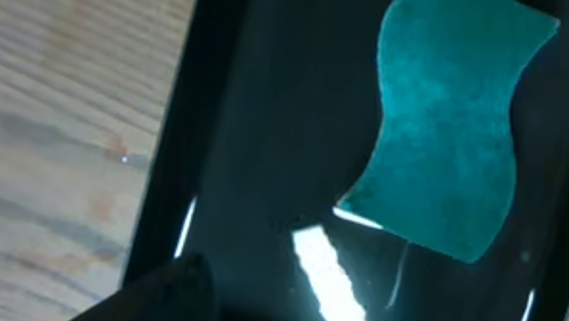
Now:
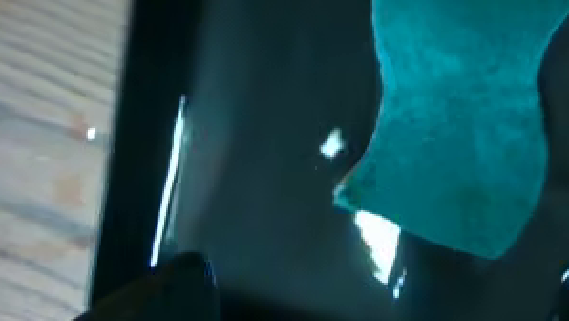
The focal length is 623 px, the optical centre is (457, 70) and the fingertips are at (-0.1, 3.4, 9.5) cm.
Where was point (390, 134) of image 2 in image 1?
[388, 152]
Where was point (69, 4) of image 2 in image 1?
[123, 44]
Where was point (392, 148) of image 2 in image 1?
[389, 163]
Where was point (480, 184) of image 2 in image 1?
[461, 196]
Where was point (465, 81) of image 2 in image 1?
[451, 107]
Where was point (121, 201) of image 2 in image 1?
[151, 214]
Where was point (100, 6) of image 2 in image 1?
[149, 46]
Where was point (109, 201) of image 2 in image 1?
[143, 214]
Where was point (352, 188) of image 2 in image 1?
[354, 197]
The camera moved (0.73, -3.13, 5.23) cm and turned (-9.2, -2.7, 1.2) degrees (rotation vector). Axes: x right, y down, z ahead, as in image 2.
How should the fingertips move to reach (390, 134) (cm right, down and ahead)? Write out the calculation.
In image 1: (388, 152)
Lens distortion: small
Without the rotation = (388, 152) rotated by (9.2, 2.7, -1.2) degrees = (419, 52)
Shift in y = 52 − 134 = -82 px
Pixels from centre = 52 − 70 = -18 px
Depth = (focal length × move down − pixels from centre × move ahead) ÷ shift = (623 × (-3.13) − (-18) × 5.23) ÷ (-82) = (-1949.99 − (-94.14)) ÷ (-82) = -1855.85 ÷ (-82) = 22.6 cm
Right of the camera = (x − centre x) × depth ÷ focal length = (390 − 457) × 22.6 ÷ 623 = -2.4 cm
Down from the camera = (y − centre y) × depth ÷ focal length = (134 − 70) × 22.6 ÷ 623 = 2.3 cm
From the fingertips = (right, down, depth) − fingertips = (-2.4, 2.3, 22.6) − (-0.1, 3.4, 9.5) = (-2.3, -1.1, 13.1) cm
Between the fingers? no
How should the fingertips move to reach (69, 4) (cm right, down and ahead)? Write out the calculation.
In image 1: (123, 44)
Lens distortion: small
Without the rotation = (123, 44) rotated by (9.2, 2.7, -1.2) degrees = (153, -49)
Shift in x = 153 − 69 = 84 px
Pixels from centre = 153 − 457 = -304 px
Depth = (focal length × move right − pixels from centre × move ahead) ÷ shift = (623 × 0.73 − (-304) × 5.23) ÷ 84 = (454.79 − (-1589.92)) ÷ 84 = 2044.71 ÷ 84 = 24.3 cm
Right of the camera ≈ -15.3 cm
Down from the camera ≈ -2.6 cm
From the fingertips = (right, down, depth) − fingertips = (-15.3, -2.6, 24.3) − (-0.1, 3.4, 9.5) = (-15.2, -6.0, 14.8) cm
Between the fingers? no
